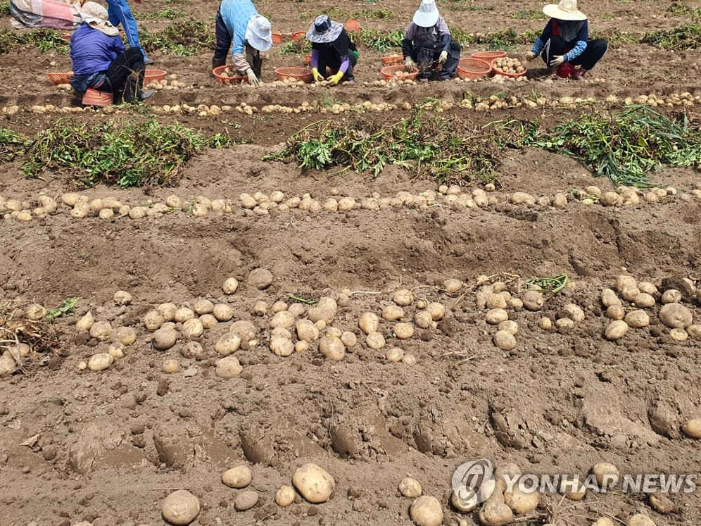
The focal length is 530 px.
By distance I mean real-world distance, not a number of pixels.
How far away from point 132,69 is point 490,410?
21.2 feet

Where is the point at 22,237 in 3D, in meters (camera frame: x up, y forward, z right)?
(0.19, 3.95, -2.41)

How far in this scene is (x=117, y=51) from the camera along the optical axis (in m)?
7.06

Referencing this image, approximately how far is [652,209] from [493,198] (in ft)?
3.89

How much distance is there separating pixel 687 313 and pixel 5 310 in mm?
4215

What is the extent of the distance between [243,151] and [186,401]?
9.38ft

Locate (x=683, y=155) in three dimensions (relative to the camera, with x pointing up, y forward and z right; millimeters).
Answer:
(968, 4808, 3017)

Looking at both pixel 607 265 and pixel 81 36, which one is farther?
pixel 81 36

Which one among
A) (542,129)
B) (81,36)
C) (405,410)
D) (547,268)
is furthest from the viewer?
(81,36)

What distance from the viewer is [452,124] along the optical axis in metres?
5.07

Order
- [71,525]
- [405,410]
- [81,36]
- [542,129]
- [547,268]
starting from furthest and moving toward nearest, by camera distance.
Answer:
[81,36]
[542,129]
[547,268]
[405,410]
[71,525]

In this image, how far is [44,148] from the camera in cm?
477

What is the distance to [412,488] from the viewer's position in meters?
2.45

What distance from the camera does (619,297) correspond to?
349 centimetres

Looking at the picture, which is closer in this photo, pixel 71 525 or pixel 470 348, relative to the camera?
pixel 71 525

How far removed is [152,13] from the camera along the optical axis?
13205 millimetres

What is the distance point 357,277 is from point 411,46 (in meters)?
5.36

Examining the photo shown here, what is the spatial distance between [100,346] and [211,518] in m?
1.41

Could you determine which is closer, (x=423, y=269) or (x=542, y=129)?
(x=423, y=269)

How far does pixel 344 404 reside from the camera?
280cm

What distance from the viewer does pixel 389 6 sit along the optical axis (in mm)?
13884

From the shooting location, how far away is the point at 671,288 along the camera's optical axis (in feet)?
11.4

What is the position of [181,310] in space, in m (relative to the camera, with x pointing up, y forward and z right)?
(-0.30, 3.39, -1.07)
